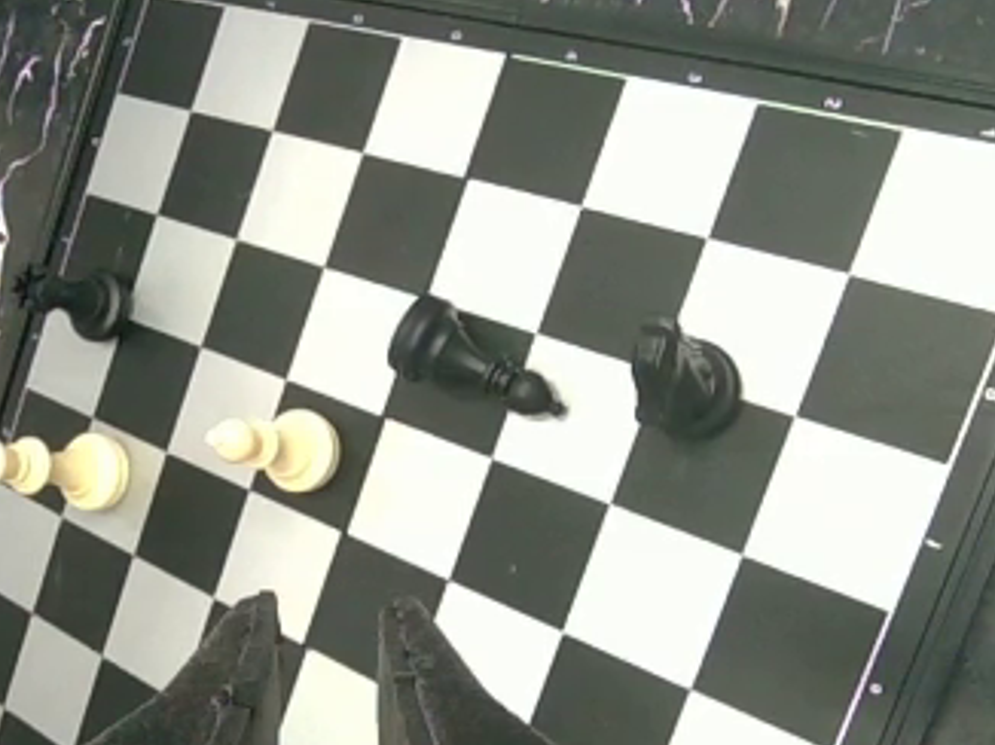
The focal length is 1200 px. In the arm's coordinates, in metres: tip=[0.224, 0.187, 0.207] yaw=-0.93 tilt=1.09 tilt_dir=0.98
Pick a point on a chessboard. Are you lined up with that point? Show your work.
Chessboard: pixel (724, 615)
Going straight down, the gripper lands at: (707, 621)
Error right in the image ~ 0.005 m
Error up in the image ~ 0.001 m
Image right, in the arm's axes = (cos(yaw), sin(yaw)) = (cos(-0.93), sin(-0.93)) = (0.598, -0.802)
Image up, in the arm's axes = (-sin(yaw), cos(yaw)) = (0.802, 0.598)
Move = error right * image right + error up * image up = 0.005 * (0.598, -0.802) + 0.001 * (0.802, 0.598) = (0.004, -0.003) m
New position = tip + move = (0.224, 0.187) + (0.004, -0.003) = (0.228, 0.184) m
Length of the move = sqrt(0.004**2 + (-0.003)**2) = 0.005 m
Lined up (within 0.02 m)? 0.005 < 0.02, so yes
